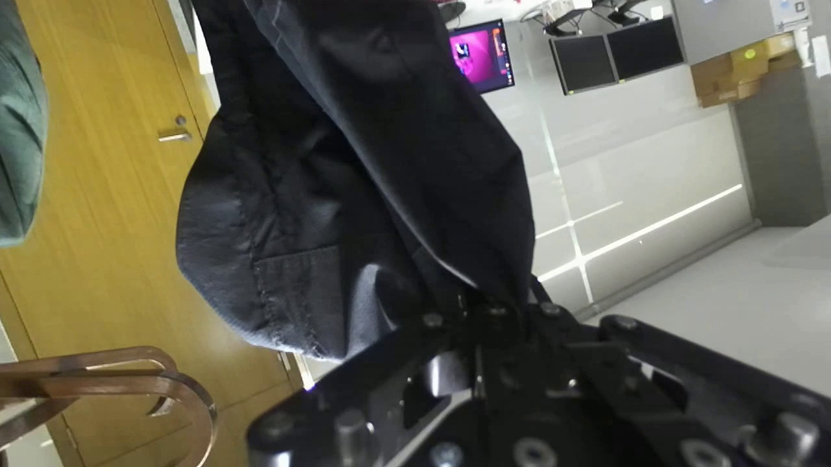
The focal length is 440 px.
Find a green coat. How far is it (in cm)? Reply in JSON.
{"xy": [24, 112], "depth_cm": 47.8}
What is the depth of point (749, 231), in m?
3.800
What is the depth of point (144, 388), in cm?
38.4
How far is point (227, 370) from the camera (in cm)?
218.1
